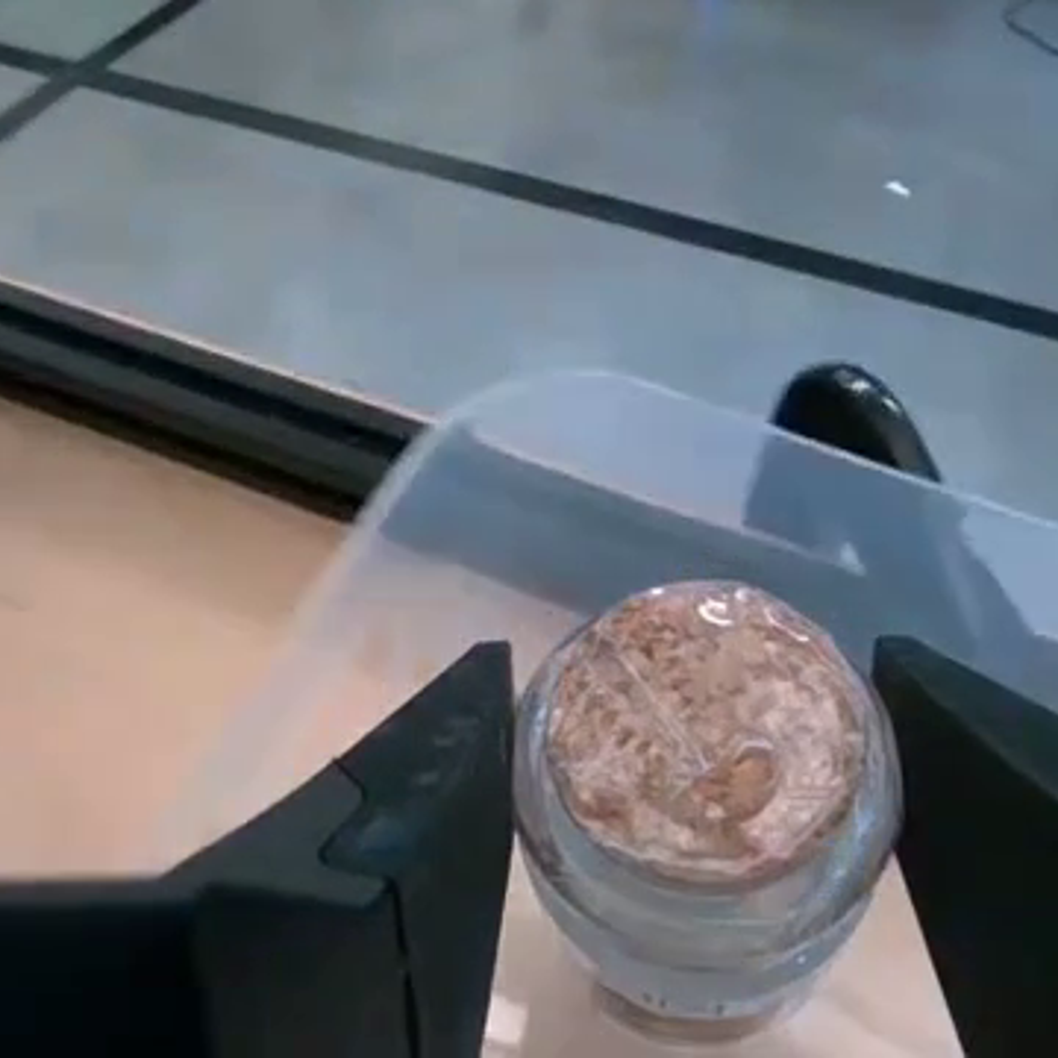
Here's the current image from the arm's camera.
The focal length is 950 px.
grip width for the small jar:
3.8 cm
